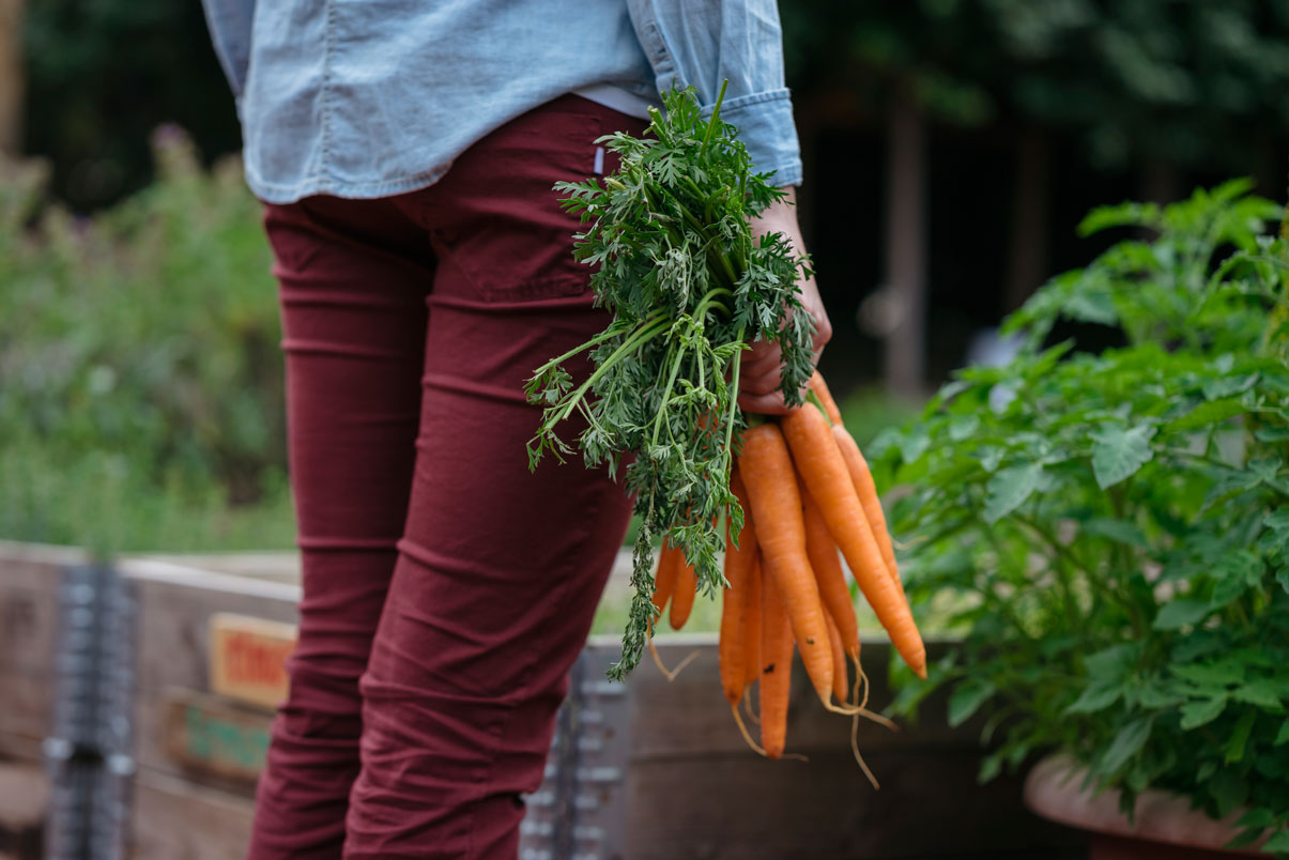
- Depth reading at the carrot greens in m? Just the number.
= 1.16
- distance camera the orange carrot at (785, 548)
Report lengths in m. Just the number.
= 1.30
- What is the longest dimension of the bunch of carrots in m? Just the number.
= 0.25
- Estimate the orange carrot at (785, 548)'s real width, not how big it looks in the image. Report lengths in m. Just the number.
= 0.03
